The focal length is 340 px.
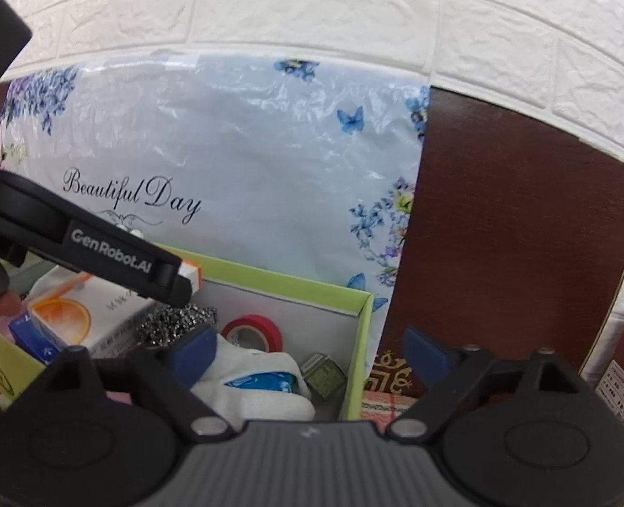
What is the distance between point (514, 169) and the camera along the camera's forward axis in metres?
0.20

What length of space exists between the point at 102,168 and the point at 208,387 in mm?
222

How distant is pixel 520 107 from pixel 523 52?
0.05 m

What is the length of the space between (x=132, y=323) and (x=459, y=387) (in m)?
0.17

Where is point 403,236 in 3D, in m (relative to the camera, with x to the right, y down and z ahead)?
(0.064, -0.012, 0.233)

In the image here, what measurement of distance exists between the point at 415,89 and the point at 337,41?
0.07 meters

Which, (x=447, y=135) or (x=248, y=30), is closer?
(x=447, y=135)

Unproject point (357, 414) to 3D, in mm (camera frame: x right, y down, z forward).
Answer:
(20, 70, 135)

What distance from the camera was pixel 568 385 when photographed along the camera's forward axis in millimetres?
65

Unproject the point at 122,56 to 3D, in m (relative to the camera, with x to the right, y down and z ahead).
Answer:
(-0.171, -0.177, 0.233)

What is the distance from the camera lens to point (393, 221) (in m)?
0.23

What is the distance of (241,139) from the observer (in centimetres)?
23.1

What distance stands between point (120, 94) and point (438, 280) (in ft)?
0.99

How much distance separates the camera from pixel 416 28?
20.3cm

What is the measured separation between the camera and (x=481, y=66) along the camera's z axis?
202 millimetres

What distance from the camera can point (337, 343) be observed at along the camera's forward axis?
10.07 inches

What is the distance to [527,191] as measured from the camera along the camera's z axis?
20.4 cm

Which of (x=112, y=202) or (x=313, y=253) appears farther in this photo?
(x=112, y=202)

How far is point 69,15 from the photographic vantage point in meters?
0.24

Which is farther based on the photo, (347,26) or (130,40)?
(130,40)

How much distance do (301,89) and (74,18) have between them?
302 mm
